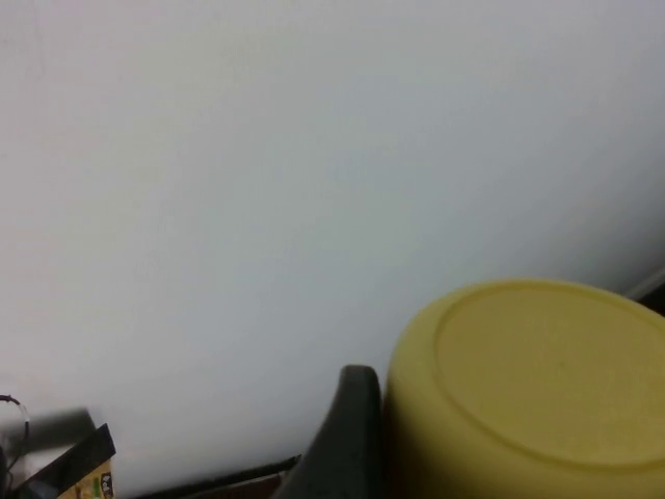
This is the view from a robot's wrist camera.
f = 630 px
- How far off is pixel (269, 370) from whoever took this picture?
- Approx. 61.0 centimetres
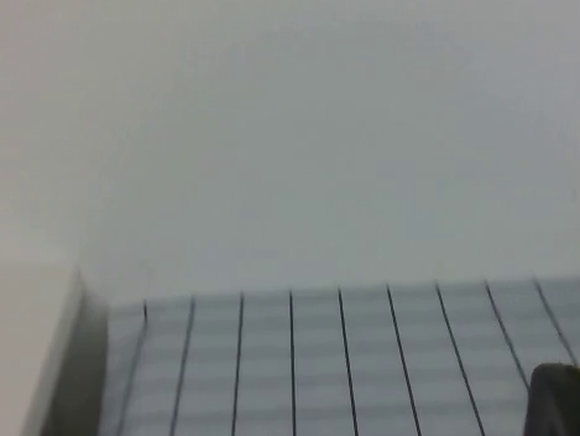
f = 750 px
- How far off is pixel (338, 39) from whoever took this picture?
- Approx. 65.7 centimetres
